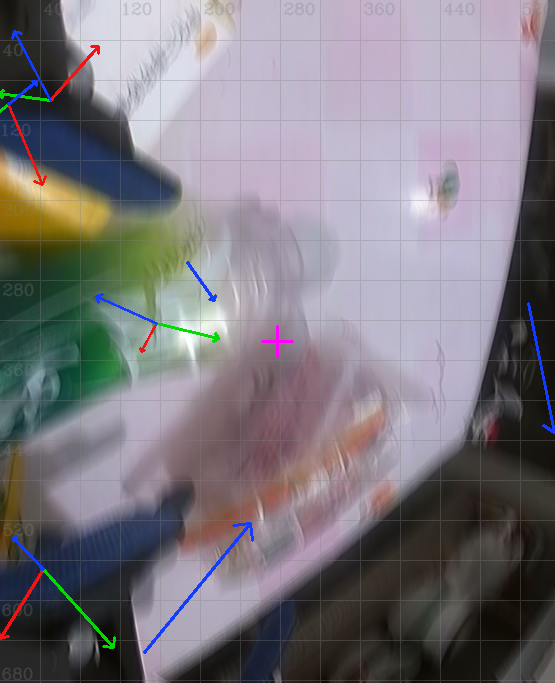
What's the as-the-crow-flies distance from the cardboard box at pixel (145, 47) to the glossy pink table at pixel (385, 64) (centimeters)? 19.7
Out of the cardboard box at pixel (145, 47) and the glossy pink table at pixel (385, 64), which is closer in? cardboard box
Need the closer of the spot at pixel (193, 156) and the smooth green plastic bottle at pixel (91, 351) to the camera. smooth green plastic bottle at pixel (91, 351)
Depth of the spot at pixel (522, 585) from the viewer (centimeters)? 99.1
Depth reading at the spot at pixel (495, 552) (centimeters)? 92.7
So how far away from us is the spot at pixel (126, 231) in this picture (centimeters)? 17.1
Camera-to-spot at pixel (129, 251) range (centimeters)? 16.4
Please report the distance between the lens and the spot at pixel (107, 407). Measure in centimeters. 23.0
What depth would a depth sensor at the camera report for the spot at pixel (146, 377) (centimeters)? 17.1
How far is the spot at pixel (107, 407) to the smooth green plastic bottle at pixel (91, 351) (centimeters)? 8.9
